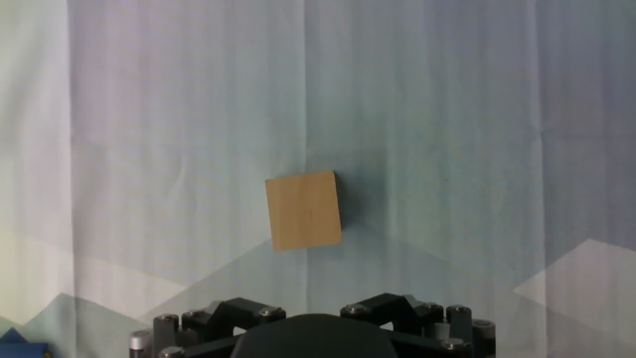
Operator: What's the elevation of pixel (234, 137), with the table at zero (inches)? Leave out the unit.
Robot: 0.0
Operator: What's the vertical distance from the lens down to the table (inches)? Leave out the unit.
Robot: 16.7
